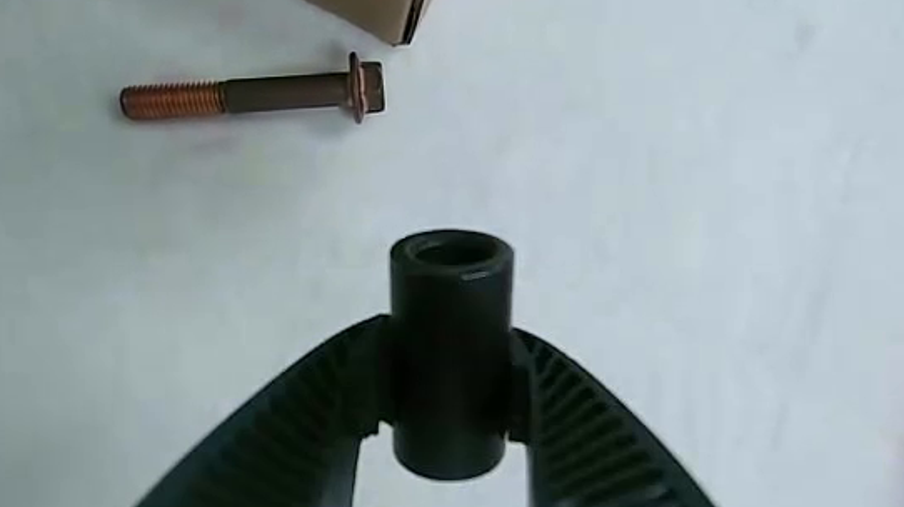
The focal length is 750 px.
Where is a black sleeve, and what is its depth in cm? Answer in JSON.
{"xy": [447, 347], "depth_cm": 12.3}
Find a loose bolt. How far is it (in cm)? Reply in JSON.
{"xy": [257, 94], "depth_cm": 21.8}
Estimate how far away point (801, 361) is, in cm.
24.6
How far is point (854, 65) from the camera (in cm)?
26.5
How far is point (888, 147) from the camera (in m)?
0.263
